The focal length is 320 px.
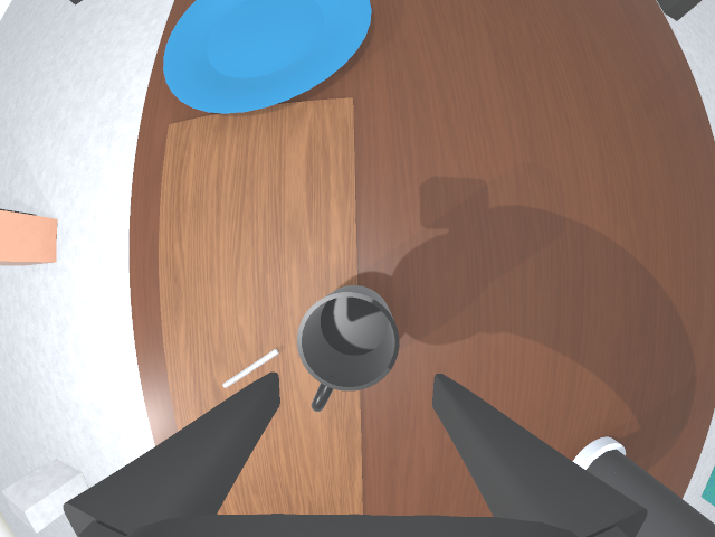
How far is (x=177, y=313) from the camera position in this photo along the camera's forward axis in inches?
11.52

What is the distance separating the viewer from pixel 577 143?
0.910ft

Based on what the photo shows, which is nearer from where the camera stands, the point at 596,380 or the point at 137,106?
the point at 596,380

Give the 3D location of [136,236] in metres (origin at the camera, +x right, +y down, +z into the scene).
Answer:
(-0.248, -0.036, 0.297)

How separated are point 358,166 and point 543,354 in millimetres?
264

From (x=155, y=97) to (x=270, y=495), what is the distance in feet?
1.608

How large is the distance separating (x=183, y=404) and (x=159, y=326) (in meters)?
0.090

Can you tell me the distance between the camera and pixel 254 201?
289mm

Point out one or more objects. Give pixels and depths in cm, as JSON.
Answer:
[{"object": "mug", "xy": [348, 341], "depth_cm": 28.1}, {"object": "plate", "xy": [259, 49], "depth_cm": 28.6}]

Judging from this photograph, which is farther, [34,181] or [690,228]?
[34,181]

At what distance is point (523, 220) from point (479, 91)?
0.144m

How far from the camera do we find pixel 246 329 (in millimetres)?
289

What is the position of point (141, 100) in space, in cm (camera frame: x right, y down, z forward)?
(-95.4, -74.2, 104.1)

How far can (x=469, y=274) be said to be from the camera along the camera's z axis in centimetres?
28.3

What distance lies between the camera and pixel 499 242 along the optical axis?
0.282 metres

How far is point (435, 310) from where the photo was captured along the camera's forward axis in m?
0.284

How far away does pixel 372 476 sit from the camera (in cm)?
28.7

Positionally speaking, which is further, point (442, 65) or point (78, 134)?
point (78, 134)
